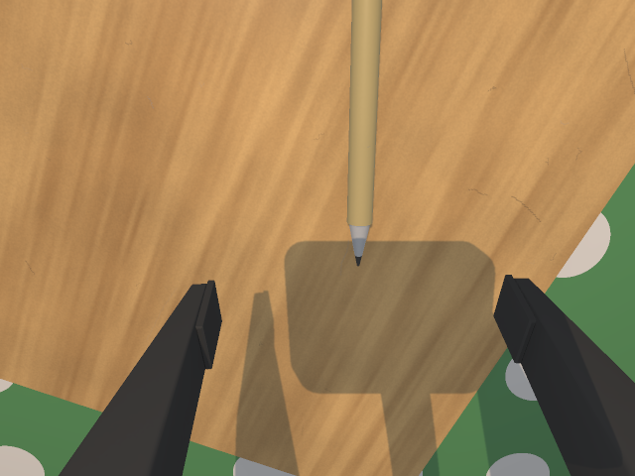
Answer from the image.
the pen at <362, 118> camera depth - 5.5 inches
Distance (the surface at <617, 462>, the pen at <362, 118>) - 4.1 inches
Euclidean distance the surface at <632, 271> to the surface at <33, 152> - 8.4 inches
